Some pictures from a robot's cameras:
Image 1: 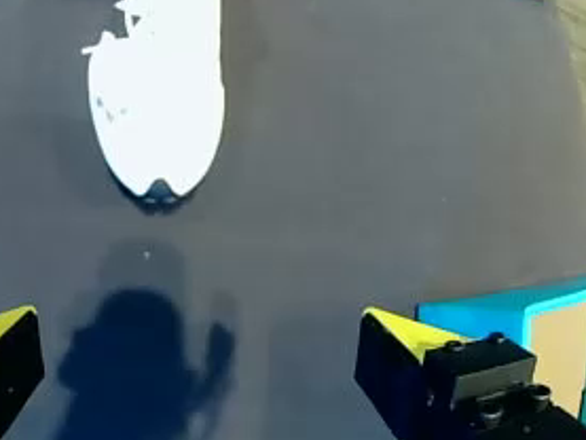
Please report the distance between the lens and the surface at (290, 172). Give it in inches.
15.2 inches.

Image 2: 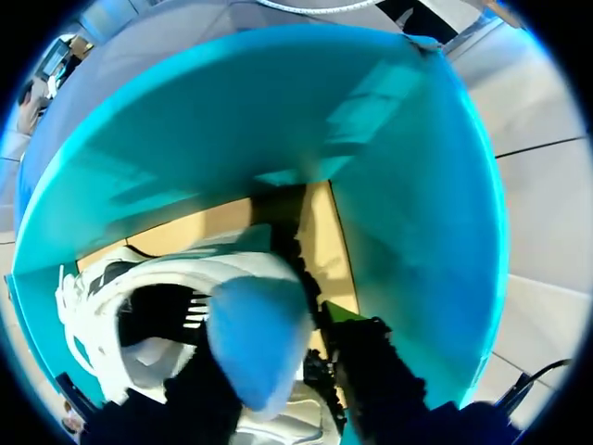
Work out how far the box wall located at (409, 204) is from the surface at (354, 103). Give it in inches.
1.6 inches.

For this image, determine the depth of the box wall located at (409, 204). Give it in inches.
2.5 inches.

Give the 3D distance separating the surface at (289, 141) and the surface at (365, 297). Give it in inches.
4.9 inches.

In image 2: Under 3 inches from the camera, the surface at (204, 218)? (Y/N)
N.

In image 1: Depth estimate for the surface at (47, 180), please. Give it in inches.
12.6 inches.

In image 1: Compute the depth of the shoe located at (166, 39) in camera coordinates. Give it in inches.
11.1 inches.

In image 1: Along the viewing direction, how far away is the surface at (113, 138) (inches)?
11.7 inches.

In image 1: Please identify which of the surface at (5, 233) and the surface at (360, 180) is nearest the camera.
The surface at (5, 233).

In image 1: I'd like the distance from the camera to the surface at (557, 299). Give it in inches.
11.5 inches.

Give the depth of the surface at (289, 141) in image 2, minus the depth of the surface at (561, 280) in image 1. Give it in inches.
-16.2 inches.

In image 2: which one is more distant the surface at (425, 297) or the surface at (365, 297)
The surface at (365, 297).

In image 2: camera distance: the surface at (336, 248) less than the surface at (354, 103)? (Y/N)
N.

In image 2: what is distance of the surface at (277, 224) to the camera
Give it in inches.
6.3 inches.

